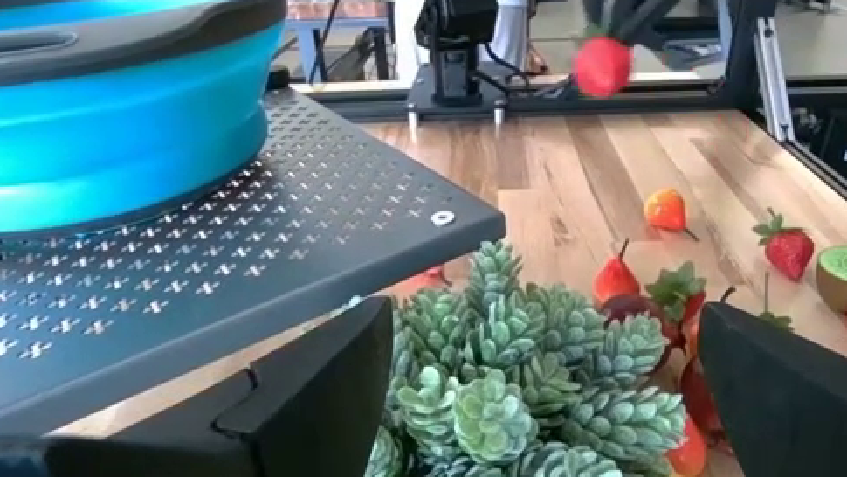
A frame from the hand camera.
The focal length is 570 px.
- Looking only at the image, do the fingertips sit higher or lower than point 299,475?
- higher
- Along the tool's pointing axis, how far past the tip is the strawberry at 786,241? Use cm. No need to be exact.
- 30 cm
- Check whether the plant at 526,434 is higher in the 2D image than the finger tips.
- no
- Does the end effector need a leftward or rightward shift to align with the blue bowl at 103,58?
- left
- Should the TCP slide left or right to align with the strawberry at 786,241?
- right
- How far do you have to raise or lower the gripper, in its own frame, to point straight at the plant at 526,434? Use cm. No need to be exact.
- 4 cm down
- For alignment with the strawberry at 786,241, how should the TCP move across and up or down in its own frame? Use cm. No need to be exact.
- 20 cm to the right, 9 cm down
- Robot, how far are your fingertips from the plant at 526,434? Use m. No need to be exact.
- 0.04 m
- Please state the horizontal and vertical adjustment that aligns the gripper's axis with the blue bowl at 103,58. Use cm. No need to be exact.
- 12 cm to the left, 5 cm up
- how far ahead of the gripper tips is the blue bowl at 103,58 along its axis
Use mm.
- 67 mm
